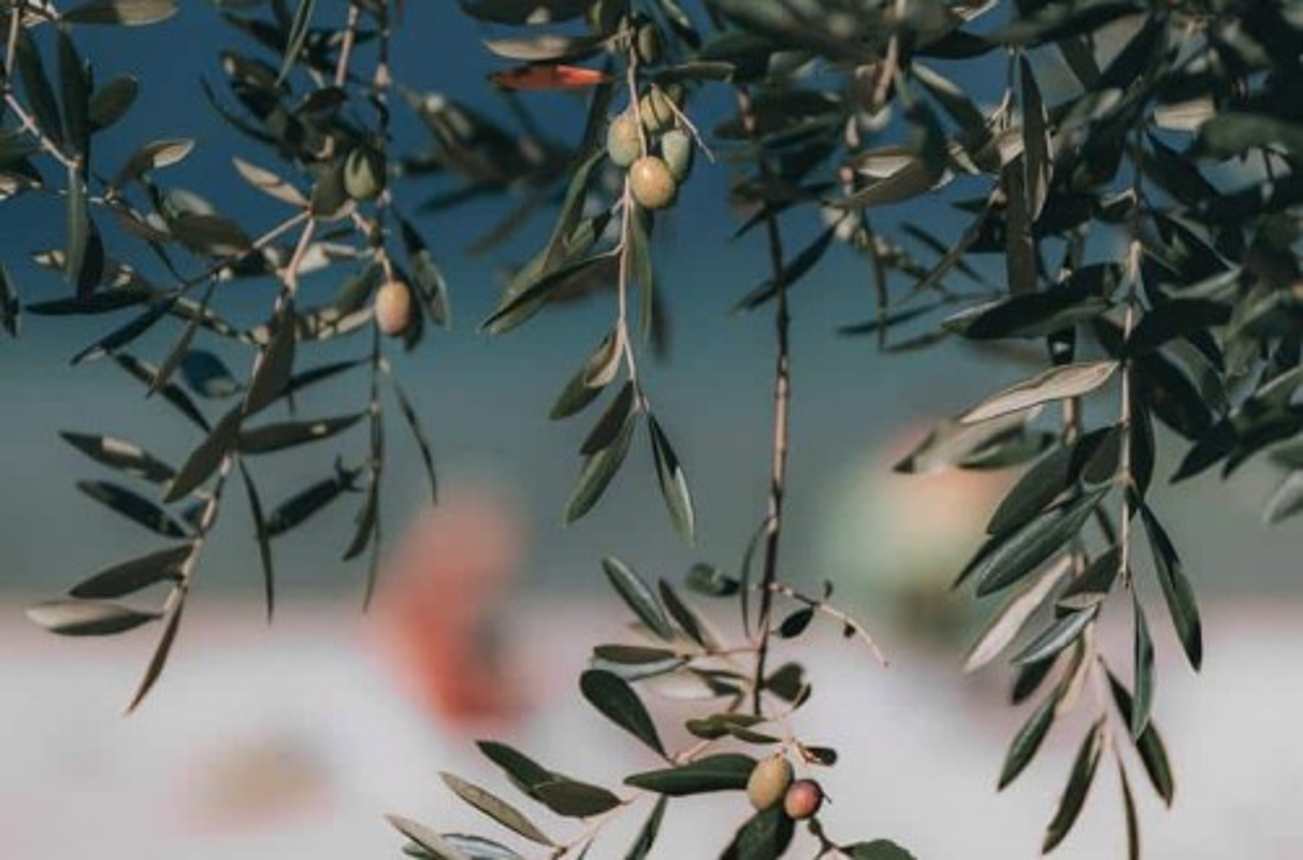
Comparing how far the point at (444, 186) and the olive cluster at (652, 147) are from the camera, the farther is the point at (444, 186).
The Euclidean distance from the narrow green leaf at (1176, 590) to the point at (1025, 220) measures 0.14 meters.
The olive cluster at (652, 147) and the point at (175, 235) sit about 0.21 meters from each other.
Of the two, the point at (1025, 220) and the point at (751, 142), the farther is the point at (751, 142).
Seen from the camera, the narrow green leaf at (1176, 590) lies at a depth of 1.27 meters.
